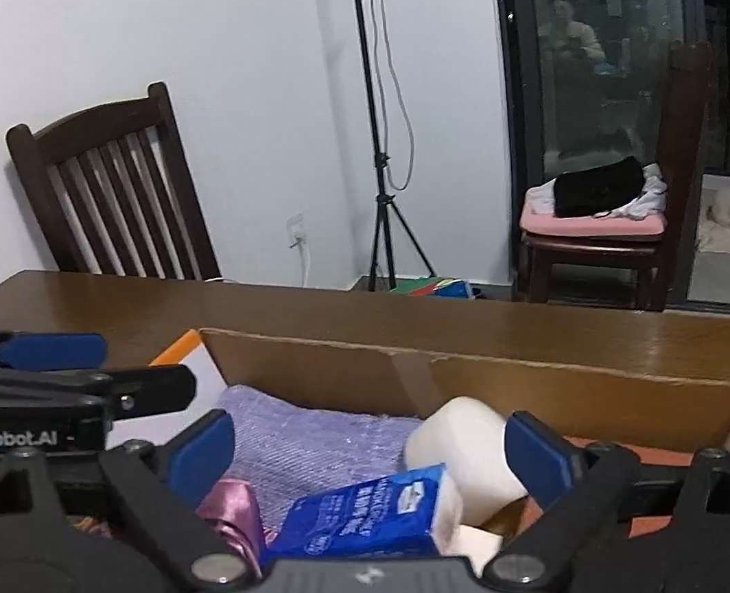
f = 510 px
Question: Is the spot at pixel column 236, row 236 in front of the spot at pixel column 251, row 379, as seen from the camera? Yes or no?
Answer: no

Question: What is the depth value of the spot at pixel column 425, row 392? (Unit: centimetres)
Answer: 26.6

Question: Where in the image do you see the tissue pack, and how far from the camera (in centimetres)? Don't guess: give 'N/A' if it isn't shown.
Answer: column 363, row 517, 18.7 cm

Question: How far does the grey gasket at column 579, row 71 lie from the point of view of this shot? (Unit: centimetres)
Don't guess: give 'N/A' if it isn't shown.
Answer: N/A

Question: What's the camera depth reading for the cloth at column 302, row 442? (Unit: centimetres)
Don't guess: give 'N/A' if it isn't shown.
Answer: 26.0

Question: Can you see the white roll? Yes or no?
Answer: yes

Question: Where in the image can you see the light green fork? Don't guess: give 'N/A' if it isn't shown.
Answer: N/A

